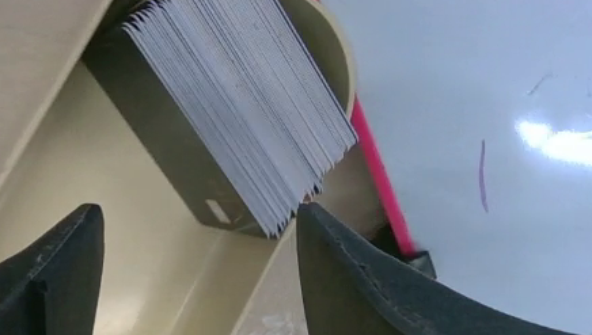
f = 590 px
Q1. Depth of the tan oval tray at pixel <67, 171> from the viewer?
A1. 22 centimeters from the camera.

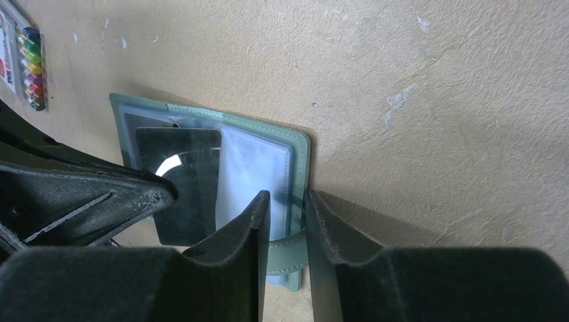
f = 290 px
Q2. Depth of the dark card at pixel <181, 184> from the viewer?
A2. 19 centimeters from the camera.

